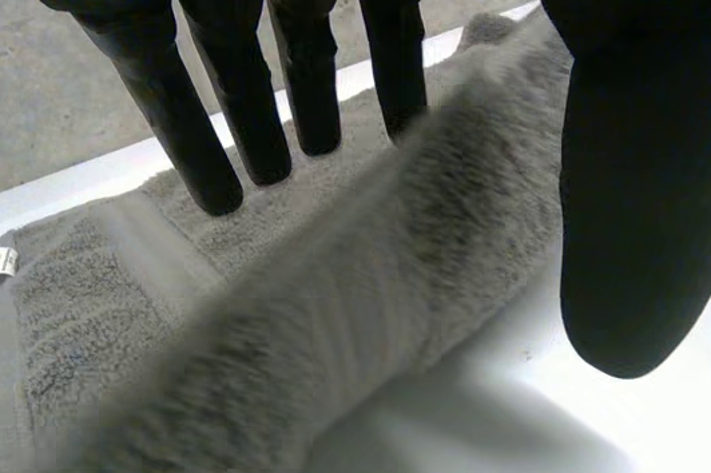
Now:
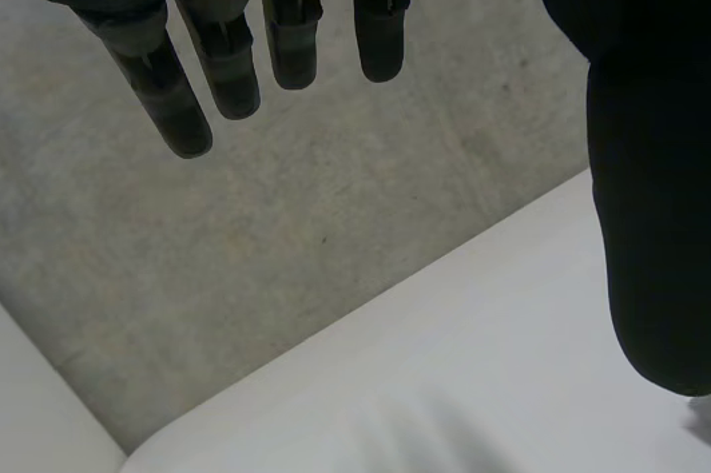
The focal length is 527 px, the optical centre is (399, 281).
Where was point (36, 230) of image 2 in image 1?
out of view
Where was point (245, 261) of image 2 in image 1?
out of view
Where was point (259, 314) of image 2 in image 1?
out of view
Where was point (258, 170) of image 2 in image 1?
out of view
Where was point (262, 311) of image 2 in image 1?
out of view
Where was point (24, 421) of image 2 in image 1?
out of view
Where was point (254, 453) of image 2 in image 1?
out of view
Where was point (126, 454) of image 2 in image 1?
out of view
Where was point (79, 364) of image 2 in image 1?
out of view
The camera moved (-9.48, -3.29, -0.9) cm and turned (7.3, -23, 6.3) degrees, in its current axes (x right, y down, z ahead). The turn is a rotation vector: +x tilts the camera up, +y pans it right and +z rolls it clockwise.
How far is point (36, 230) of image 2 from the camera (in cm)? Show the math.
Same point in image 1: out of view, so can't triangulate
Depth ≈ 60.6 cm
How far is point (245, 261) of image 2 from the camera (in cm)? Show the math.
Same point in image 1: out of view, so can't triangulate
Depth ≈ 66.0 cm
